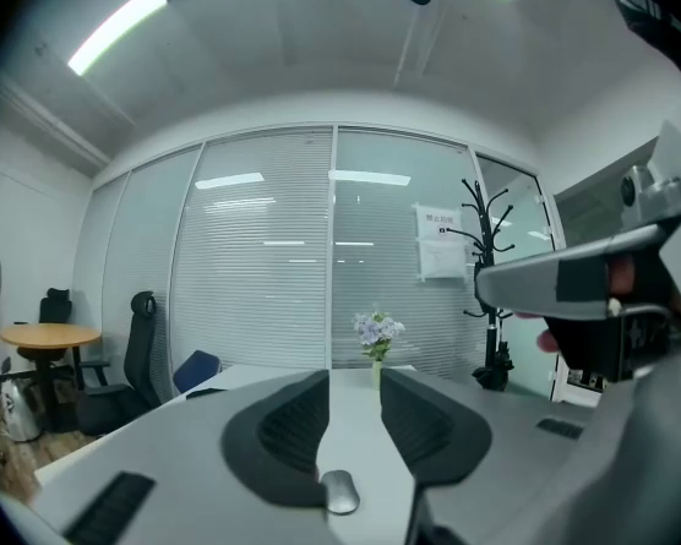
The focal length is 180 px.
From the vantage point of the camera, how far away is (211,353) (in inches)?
36.14

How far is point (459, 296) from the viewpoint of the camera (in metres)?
0.991

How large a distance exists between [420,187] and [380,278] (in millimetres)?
671

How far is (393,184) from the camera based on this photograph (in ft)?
3.589

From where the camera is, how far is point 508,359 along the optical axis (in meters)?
0.569

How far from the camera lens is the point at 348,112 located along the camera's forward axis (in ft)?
3.858

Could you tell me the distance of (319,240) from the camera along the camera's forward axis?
102.4 centimetres

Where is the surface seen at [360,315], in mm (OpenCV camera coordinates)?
(80, 173, 724)

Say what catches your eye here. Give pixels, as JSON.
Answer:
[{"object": "mouse", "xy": [339, 494]}]

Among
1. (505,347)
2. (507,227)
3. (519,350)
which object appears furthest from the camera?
(507,227)

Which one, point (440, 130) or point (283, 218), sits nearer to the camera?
point (283, 218)

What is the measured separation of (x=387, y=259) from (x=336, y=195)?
492mm

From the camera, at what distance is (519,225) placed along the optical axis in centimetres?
111.7

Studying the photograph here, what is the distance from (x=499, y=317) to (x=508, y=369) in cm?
23.8

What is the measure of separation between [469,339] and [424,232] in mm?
734

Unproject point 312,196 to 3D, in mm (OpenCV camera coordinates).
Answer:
(-168, -456, 1068)

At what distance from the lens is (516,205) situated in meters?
1.143
